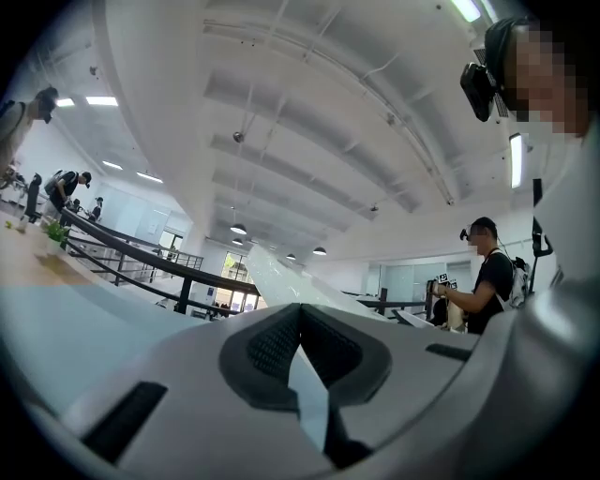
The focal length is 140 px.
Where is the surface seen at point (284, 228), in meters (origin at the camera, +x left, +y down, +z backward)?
(0.645, -0.366, -5.784)

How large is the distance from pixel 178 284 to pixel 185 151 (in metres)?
3.707

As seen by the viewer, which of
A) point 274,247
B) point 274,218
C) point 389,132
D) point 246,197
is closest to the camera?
point 389,132

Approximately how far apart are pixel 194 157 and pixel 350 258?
18.384 feet

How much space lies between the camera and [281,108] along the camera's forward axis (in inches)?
71.16

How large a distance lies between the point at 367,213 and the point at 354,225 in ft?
2.941

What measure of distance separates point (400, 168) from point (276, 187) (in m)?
3.231

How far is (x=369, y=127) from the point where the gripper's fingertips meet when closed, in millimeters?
2818

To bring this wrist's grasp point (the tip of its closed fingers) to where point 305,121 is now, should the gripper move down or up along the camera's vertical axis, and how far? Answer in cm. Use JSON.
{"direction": "up", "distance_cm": 205.8}

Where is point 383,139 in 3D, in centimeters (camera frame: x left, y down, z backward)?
(-147.7, -173.3, -199.0)

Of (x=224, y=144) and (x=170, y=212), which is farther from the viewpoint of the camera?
(x=170, y=212)

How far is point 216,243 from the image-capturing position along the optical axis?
625.3 cm

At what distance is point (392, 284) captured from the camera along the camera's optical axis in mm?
4968

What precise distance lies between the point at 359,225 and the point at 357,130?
3635mm

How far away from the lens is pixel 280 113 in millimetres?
1939

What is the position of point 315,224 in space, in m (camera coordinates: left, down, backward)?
(-0.585, -0.484, -5.368)

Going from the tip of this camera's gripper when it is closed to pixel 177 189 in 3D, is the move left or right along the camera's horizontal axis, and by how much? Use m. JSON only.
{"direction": "left", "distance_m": 2.940}

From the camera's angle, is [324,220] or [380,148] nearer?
[380,148]

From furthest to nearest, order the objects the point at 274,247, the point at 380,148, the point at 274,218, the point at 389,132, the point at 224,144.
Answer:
the point at 274,247, the point at 274,218, the point at 224,144, the point at 380,148, the point at 389,132

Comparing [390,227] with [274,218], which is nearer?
[390,227]

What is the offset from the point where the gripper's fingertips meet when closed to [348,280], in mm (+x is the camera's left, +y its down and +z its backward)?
(-1830, 1621, -5018)

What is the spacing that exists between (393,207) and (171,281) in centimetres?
688.0

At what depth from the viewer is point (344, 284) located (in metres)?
5.204

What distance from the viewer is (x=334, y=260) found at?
562.4 cm

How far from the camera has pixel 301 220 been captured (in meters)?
5.277

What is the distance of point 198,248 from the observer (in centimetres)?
527.9

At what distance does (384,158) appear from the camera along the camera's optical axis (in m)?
2.395
